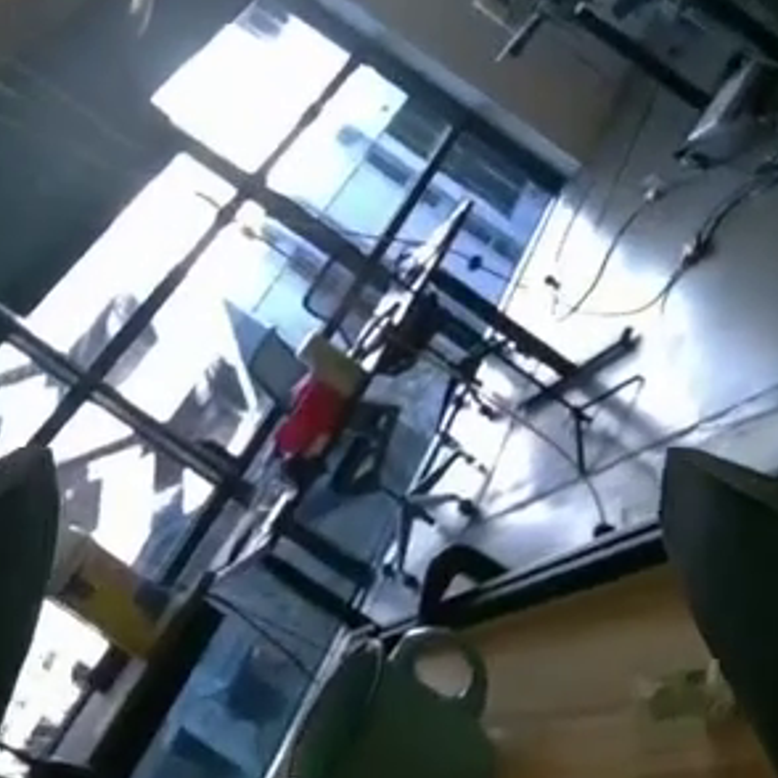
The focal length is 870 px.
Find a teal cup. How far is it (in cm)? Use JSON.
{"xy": [395, 744], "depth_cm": 53.9}
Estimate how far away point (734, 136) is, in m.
3.12
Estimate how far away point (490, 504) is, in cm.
318.5
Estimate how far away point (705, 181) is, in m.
3.17
